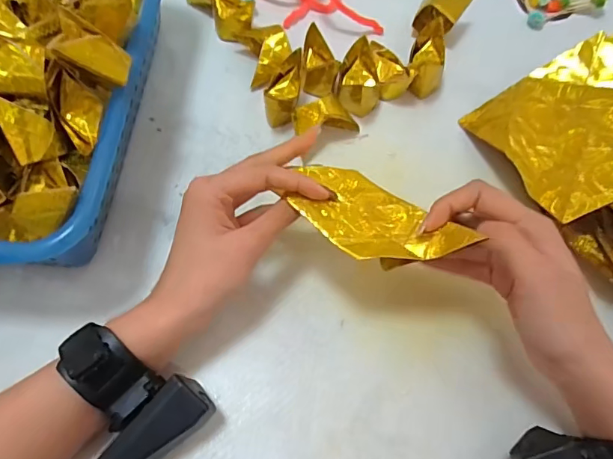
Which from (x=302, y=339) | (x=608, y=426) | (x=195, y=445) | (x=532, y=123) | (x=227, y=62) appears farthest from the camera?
(x=227, y=62)

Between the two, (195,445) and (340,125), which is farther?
(340,125)

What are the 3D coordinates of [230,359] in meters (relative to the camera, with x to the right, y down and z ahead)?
(-0.055, 0.095, 0.327)

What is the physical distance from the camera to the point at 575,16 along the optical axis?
0.512 metres

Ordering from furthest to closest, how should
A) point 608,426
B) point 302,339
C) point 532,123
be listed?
1. point 532,123
2. point 302,339
3. point 608,426

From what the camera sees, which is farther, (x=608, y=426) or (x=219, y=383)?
(x=219, y=383)

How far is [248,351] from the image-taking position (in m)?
0.330

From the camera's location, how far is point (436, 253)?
11.23 inches

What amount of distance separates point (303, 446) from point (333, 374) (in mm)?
53

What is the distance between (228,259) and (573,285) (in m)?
0.195

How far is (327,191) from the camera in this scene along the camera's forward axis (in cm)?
30.2

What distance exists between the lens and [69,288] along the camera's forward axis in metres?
0.353

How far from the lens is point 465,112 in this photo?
44.2cm

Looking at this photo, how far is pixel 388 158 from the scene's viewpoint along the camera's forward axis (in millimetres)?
413

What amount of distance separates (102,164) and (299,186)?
12.9cm

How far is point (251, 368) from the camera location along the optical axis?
0.324 meters

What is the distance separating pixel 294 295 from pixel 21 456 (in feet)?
0.661

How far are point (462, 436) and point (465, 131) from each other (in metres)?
0.258

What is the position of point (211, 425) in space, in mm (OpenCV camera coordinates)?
(-65, 134, 304)

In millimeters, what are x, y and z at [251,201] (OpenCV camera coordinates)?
(-41, -20, 347)

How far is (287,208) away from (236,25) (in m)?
0.240

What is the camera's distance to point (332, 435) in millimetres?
304

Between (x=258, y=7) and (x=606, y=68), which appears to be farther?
(x=258, y=7)
